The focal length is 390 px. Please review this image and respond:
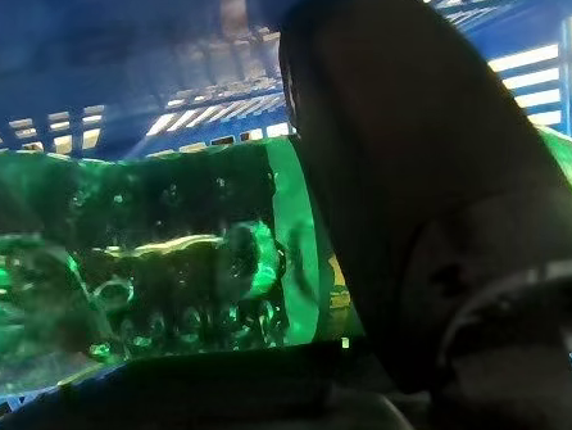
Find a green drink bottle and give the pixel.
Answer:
(112, 275)

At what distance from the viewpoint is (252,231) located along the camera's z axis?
0.083 m

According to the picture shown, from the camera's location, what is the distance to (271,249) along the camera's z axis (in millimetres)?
83

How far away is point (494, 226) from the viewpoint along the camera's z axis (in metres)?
0.052

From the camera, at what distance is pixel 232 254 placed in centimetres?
8.2

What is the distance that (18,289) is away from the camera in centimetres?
7.8

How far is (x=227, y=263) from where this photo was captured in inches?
3.23

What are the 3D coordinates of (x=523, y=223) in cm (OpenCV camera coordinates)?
(3.2, 0.1, 5.2)

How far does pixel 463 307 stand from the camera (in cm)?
5.2

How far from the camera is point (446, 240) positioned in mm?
53
